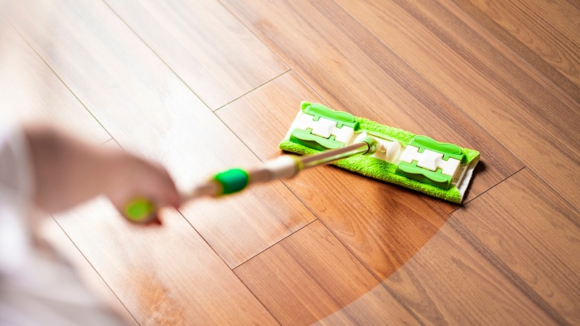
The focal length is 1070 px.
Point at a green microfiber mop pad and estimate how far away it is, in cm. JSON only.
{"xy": [378, 163], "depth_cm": 218.1}
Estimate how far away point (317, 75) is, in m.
2.373
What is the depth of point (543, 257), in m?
2.073
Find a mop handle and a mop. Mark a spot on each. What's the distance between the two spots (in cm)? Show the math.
Mop handle: pixel (252, 177), depth ≈ 175.1 cm
Mop: pixel (349, 155), depth ≈ 211.0 cm
Gap in the image plane ≈ 18.3 cm
Depth gap = 211.0 - 175.1 = 35.9 cm
Straight-line distance = sqrt(gap in the image plane^2 + depth gap^2) = sqrt(18.3^2 + 35.9^2) = 40.3 cm
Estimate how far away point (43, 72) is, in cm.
235.9
